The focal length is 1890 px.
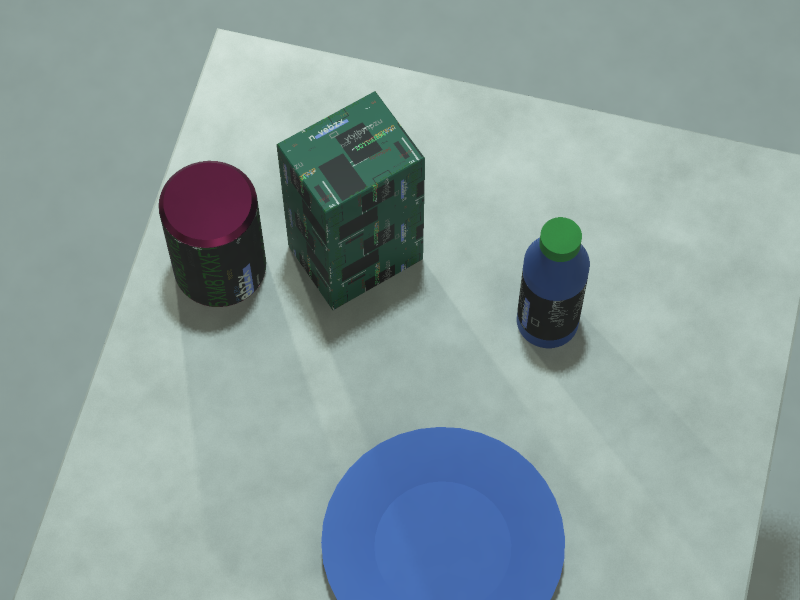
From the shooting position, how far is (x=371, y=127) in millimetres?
1380

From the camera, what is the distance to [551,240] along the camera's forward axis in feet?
4.46

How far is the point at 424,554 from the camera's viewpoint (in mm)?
1402

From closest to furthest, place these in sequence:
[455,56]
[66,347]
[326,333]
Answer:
1. [326,333]
2. [66,347]
3. [455,56]

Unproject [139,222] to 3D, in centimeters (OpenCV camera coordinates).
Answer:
(-31.6, -9.4, 229.8)

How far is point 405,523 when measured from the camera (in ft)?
4.63

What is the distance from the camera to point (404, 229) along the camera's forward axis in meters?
1.45

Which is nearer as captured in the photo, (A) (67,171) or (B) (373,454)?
(B) (373,454)

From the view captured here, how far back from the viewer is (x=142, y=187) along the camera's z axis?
232.0 centimetres

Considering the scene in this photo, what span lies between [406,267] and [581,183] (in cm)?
16.3

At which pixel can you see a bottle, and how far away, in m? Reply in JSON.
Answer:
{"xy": [553, 285], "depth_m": 1.386}

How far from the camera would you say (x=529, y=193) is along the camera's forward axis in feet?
5.05

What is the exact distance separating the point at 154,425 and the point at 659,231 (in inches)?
17.00

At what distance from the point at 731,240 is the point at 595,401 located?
0.18 metres

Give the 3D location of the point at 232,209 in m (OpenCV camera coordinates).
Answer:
(-0.125, -0.067, 1.409)

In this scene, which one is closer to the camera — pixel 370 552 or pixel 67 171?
pixel 370 552

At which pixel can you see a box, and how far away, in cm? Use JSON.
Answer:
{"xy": [353, 199], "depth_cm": 135.7}

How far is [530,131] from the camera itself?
1.57 m

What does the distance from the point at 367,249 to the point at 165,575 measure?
28.7 centimetres
